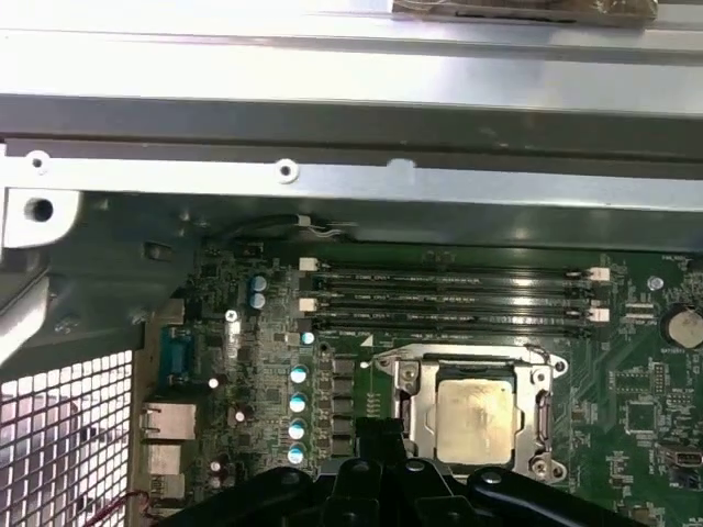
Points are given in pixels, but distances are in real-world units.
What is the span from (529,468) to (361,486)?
160mm

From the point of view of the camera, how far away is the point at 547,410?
225 millimetres

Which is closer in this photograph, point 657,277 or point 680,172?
point 680,172

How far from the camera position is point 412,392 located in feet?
0.745

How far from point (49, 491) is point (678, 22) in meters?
0.401

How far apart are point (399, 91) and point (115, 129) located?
212 millimetres

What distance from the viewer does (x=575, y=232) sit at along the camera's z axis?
18.8 cm

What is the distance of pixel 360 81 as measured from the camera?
0.266 meters

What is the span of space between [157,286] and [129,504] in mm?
107

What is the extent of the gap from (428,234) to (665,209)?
0.130 meters

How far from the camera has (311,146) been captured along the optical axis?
0.086 m

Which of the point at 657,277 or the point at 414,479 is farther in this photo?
the point at 657,277

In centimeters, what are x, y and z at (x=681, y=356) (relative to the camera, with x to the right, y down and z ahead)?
(18.0, 4.8, 23.3)

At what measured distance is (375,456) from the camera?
0.123 m

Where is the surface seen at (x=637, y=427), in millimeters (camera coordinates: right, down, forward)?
(155, 85, 231)

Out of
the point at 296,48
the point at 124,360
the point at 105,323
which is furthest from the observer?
the point at 296,48

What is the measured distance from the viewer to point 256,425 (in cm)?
23.0

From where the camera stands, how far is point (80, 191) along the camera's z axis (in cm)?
8.9

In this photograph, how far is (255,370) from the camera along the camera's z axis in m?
0.231

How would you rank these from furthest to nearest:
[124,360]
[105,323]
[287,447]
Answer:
1. [287,447]
2. [124,360]
3. [105,323]

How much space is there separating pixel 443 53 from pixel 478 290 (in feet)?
0.488

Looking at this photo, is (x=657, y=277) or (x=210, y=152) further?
(x=657, y=277)

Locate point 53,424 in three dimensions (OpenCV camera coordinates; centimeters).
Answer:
(-9.9, 5.2, 14.4)
